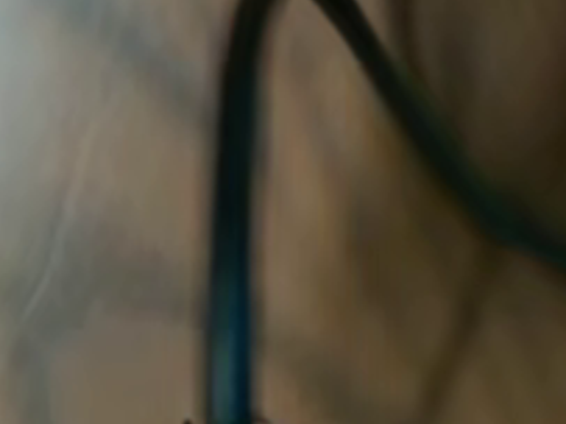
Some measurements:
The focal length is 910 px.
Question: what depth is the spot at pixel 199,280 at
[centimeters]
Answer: 16.1 cm.

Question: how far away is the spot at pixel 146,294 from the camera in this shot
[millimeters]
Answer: 161 mm.

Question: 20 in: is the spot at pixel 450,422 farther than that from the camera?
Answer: No.

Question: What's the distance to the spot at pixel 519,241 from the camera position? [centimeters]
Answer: 16.7 cm.

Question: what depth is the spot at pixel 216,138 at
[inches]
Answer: 6.1 in.

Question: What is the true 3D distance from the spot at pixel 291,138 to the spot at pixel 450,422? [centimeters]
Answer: 6.4 cm.

